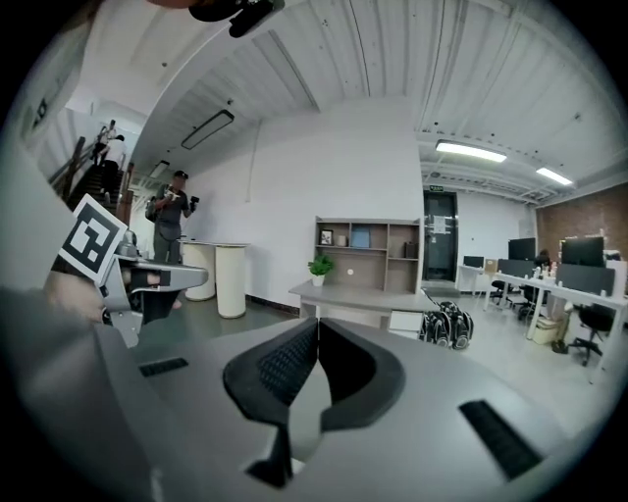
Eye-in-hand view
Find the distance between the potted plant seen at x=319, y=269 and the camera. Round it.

About 117 cm.

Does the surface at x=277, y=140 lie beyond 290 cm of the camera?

Nope.

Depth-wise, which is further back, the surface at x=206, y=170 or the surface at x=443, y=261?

The surface at x=443, y=261.

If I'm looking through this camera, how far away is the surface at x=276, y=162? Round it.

About 162 cm.

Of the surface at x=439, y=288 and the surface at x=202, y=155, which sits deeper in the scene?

The surface at x=439, y=288.

